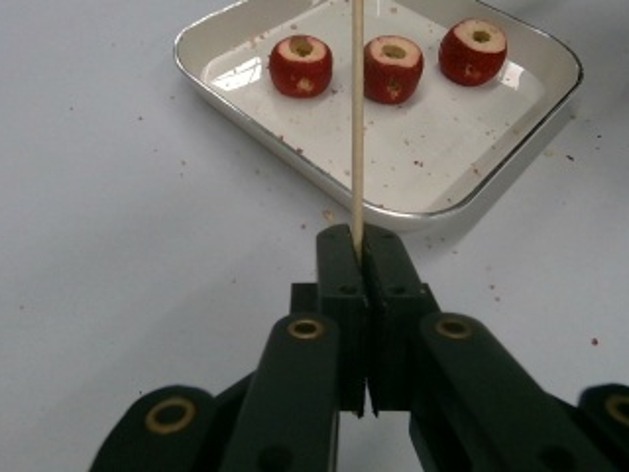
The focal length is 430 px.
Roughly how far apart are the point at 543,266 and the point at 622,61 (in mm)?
159

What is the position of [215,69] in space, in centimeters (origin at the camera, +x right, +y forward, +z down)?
(-4.8, 20.7, -8.1)

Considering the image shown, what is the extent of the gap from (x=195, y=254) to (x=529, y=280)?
4.78 inches

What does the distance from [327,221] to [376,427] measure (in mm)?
75

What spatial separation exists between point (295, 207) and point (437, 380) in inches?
4.41

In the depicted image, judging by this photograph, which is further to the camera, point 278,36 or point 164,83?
point 278,36

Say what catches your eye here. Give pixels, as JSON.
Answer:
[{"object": "thin wooden skewer", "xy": [356, 118]}, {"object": "tray", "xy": [219, 93]}]

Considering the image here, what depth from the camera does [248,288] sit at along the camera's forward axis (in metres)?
0.147

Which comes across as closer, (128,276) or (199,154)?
(128,276)

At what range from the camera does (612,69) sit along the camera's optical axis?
23.2 cm

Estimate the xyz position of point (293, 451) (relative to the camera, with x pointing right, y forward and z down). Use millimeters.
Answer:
(-2, 48, 24)

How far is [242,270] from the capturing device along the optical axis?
15.1 centimetres

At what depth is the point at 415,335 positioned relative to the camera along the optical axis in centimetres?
7.2

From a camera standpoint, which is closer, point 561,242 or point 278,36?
point 561,242

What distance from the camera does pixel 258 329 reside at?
139mm

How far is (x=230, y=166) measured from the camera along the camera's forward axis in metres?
0.177

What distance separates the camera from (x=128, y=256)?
15.1 centimetres

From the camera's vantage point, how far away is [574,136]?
200 mm
